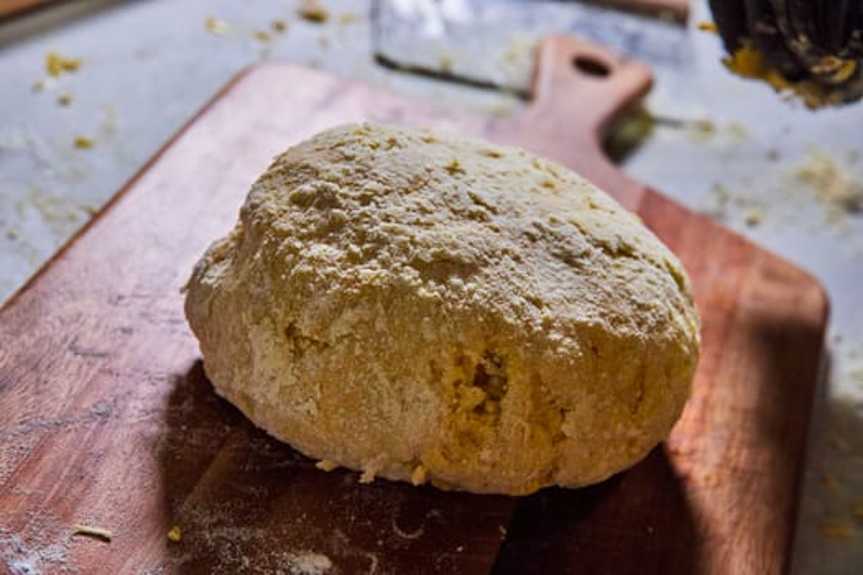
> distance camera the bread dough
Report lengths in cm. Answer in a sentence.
It's roughly 53.7 cm from the lens.
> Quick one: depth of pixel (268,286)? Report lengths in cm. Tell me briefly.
Maybe 55.1 cm.
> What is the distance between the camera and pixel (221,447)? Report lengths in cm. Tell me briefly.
Maybe 56.5 cm.
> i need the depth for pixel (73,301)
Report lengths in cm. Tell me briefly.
Maybe 61.0 cm.
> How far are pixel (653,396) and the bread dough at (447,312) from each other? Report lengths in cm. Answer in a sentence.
It's about 8.2 cm.
